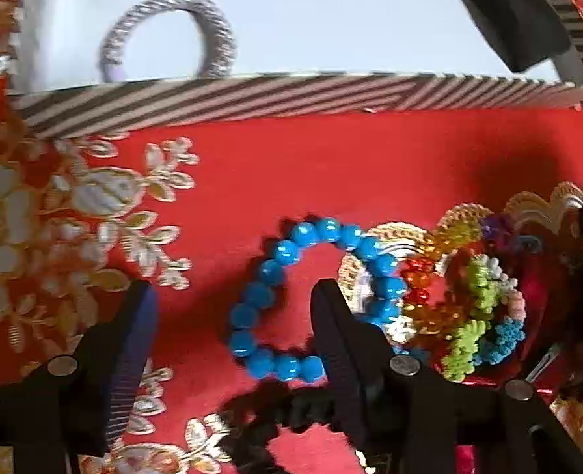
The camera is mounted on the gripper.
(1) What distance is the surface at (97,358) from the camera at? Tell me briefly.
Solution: Roughly 0.081 metres.
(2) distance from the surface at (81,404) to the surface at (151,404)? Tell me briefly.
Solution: Roughly 0.064 metres in a straight line.
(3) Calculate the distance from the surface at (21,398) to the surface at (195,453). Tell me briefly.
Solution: approx 0.083 metres
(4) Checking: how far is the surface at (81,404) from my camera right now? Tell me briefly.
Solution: Estimated at 0.069 metres.
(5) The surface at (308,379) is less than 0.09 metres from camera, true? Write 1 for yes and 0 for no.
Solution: 0
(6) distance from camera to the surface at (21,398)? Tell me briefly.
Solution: Looks like 0.063 metres.
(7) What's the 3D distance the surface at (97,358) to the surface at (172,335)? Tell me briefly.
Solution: Estimated: 0.054 metres.
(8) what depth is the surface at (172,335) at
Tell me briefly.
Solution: Estimated at 0.134 metres.
